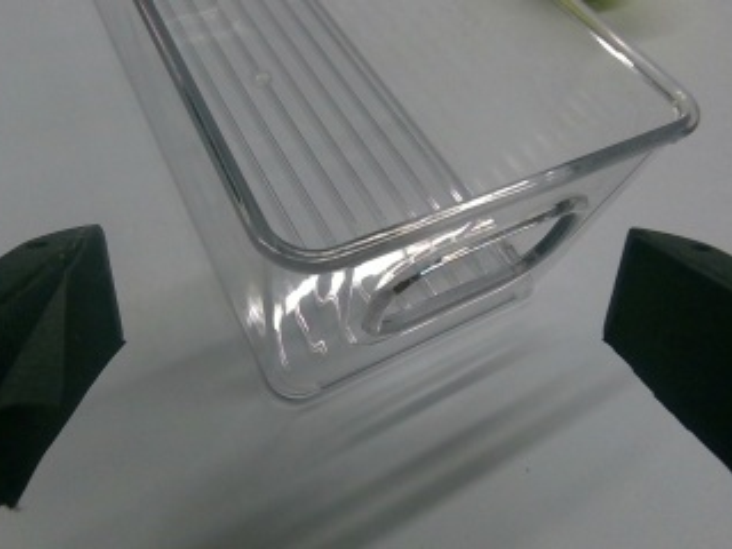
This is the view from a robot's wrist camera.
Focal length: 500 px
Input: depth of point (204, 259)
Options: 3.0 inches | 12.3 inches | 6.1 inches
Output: 6.1 inches
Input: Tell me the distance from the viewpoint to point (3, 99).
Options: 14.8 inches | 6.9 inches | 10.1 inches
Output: 6.9 inches
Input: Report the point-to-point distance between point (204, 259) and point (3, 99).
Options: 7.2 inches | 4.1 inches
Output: 4.1 inches
